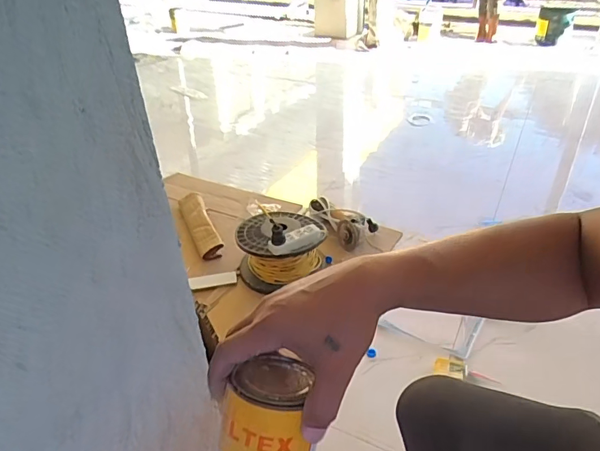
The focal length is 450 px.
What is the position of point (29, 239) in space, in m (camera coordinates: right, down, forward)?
(-0.218, 0.012, 0.374)

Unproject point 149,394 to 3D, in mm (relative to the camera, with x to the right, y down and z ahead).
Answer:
(-182, 205, 554)

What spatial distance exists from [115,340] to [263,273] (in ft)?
2.425

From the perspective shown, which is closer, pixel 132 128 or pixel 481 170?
pixel 132 128

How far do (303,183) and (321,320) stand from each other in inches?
56.33

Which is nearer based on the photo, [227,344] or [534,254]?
[227,344]

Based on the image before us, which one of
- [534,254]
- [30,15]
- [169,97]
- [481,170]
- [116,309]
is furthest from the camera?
[169,97]

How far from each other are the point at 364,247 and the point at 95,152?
40.88 inches

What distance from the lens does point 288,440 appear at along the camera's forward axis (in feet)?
1.121

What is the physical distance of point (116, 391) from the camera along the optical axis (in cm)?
50.5

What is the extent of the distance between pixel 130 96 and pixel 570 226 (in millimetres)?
427

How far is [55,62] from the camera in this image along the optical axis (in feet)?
1.171

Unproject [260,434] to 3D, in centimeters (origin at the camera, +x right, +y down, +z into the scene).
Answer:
(-2.9, 15.6, 33.8)

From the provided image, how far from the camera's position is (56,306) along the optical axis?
0.409 metres

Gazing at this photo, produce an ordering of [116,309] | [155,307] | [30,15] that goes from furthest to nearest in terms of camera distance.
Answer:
[155,307] → [116,309] → [30,15]

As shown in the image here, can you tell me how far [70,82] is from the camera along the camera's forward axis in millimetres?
372

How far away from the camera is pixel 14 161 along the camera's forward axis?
1.150 feet

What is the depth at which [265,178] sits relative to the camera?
178.4 cm

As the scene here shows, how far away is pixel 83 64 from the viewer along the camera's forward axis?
0.378 meters

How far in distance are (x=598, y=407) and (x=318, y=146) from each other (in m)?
1.357

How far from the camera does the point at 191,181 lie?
165.8cm

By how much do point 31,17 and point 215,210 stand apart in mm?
1207

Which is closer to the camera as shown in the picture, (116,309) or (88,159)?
(88,159)
